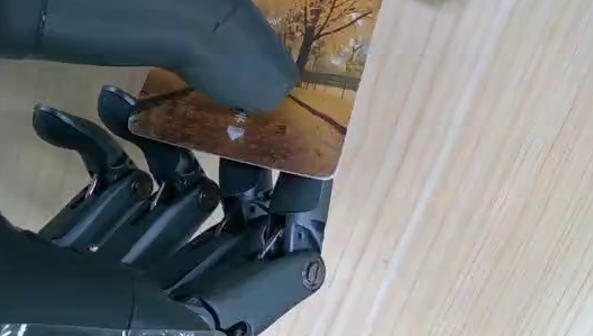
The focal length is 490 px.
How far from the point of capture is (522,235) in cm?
22.2

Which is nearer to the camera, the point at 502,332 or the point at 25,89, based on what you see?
the point at 25,89

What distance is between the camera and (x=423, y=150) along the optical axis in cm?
19.5

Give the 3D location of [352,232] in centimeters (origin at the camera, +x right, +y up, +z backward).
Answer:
(2.3, -2.6, -19.9)

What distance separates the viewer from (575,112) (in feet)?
0.688

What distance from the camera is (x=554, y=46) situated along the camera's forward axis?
0.642 feet

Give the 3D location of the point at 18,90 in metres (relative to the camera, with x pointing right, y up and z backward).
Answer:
(-0.097, 0.027, -0.166)

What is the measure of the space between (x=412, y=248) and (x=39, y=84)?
15.8 centimetres

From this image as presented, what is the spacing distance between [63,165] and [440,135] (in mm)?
145

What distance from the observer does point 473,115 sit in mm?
195

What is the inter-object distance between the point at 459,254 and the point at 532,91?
2.96 inches

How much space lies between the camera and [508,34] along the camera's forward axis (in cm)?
18.8

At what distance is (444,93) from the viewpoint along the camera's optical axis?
0.189 metres

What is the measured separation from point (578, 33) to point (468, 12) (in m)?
0.053

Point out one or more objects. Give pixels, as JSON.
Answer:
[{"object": "hotel card", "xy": [286, 33]}]

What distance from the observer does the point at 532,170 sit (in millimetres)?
211
